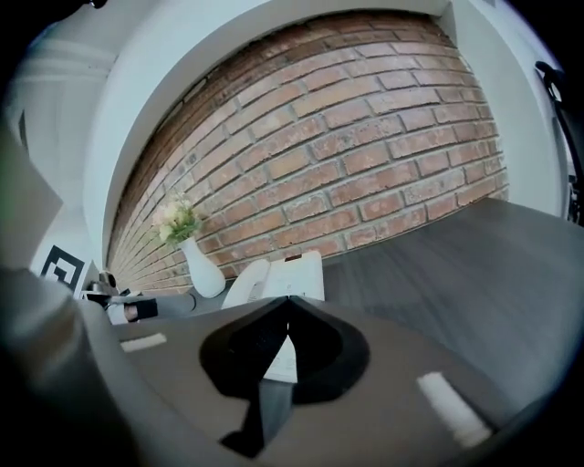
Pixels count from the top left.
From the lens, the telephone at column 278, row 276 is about 244 millimetres away.
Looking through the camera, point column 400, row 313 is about 138 millimetres away.
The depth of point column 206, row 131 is 328 millimetres.
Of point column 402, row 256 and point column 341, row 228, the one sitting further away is point column 341, row 228.
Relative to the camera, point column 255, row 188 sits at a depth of 353 millimetres.
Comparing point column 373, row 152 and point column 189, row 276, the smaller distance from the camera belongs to point column 373, row 152.
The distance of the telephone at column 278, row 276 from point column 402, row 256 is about 247 millimetres.
